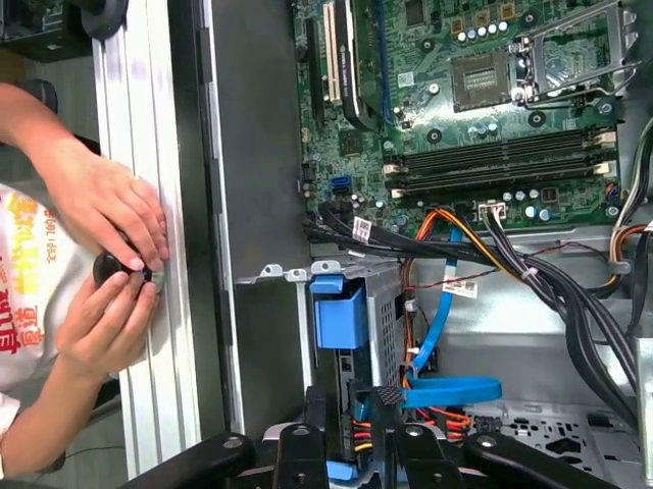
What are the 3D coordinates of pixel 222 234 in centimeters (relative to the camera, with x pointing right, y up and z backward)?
(-5.8, 0.8, -23.3)

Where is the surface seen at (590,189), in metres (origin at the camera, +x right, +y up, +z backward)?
(0.191, 0.042, -0.287)

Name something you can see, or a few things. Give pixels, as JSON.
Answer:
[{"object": "looped blue flat wire", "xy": [459, 390]}]

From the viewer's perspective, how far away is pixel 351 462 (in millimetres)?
218

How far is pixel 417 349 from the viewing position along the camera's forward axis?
0.935ft

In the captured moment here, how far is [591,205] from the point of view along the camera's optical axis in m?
0.287

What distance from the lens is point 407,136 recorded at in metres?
0.338

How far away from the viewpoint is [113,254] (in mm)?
432

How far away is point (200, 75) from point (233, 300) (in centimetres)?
13.0

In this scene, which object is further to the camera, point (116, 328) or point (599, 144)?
point (116, 328)

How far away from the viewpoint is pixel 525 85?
29.8 centimetres

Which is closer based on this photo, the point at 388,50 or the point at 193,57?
the point at 193,57

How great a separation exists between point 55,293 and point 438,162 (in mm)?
640

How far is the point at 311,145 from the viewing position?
1.222 ft

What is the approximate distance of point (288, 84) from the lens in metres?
0.360

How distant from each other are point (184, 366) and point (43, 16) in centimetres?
192.6

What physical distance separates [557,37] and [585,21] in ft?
0.060

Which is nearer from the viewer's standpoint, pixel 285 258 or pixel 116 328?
pixel 285 258
